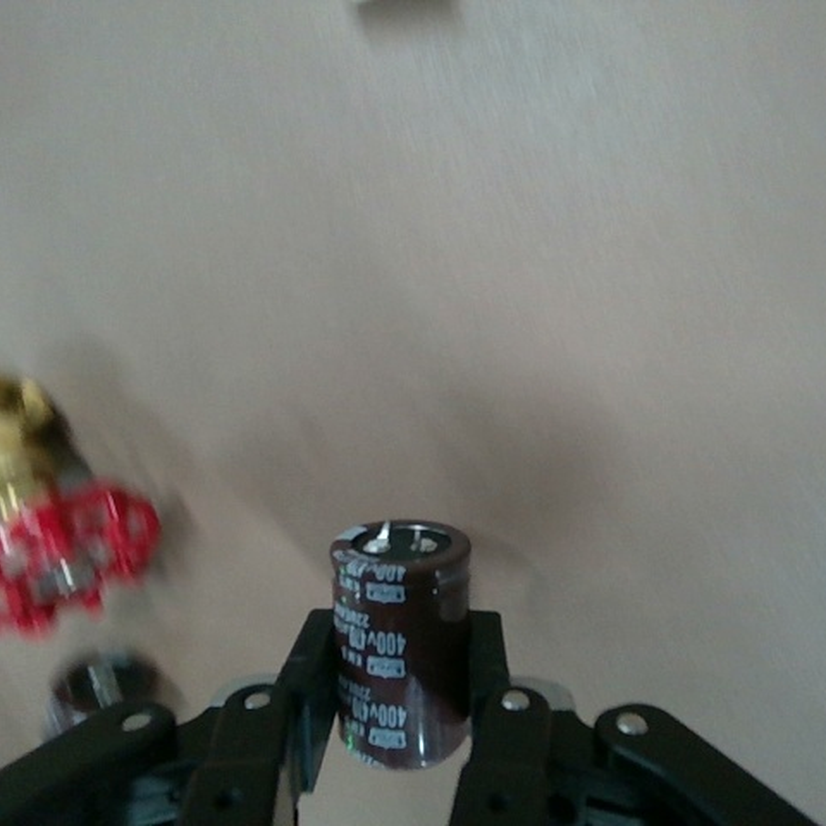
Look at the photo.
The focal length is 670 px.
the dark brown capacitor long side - 0.051 metres
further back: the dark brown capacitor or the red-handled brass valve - the red-handled brass valve
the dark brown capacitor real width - 0.027 metres
